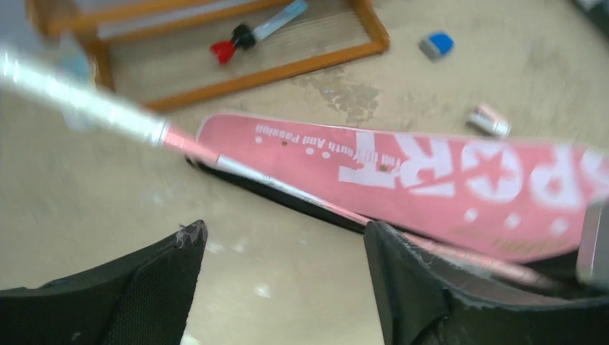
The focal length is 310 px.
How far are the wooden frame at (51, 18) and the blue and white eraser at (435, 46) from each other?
23.7 in
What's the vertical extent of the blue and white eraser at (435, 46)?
1.1 in
